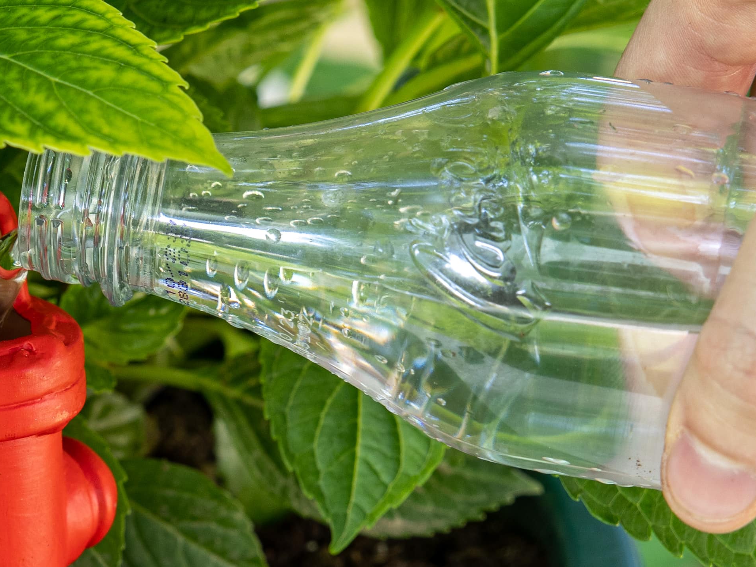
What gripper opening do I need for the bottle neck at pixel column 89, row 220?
0.026m
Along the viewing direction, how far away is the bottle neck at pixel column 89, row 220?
0.402m
